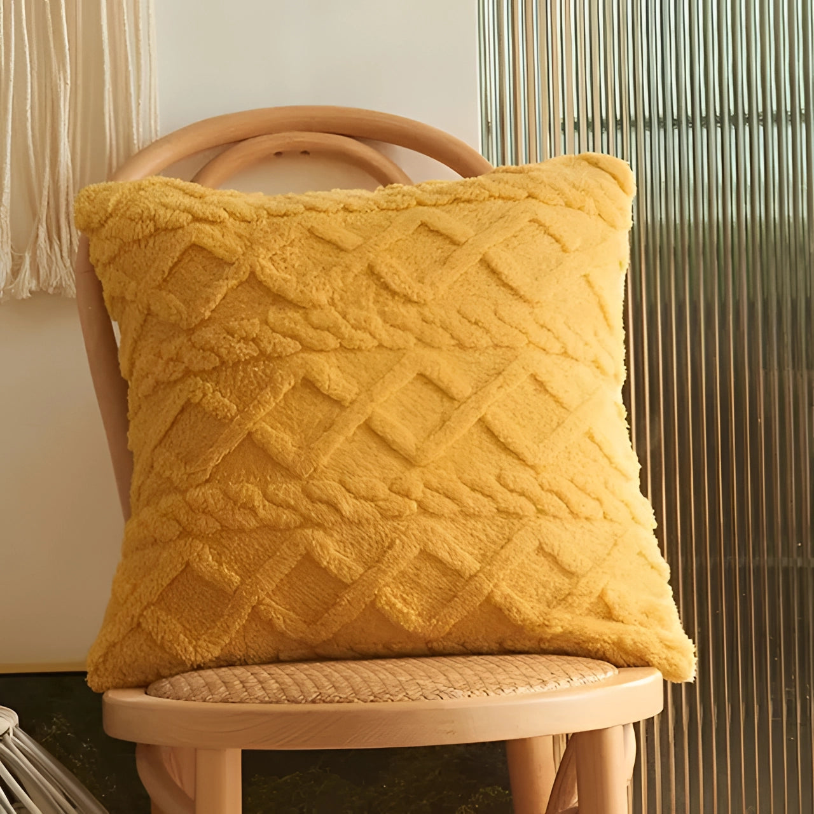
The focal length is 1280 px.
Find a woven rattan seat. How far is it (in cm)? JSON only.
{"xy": [381, 678], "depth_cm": 87.3}
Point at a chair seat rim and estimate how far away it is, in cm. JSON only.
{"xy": [383, 717], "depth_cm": 82.3}
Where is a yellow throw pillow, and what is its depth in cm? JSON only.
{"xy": [378, 422], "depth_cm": 97.1}
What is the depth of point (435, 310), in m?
0.995
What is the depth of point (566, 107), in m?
1.367
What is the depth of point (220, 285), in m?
0.998
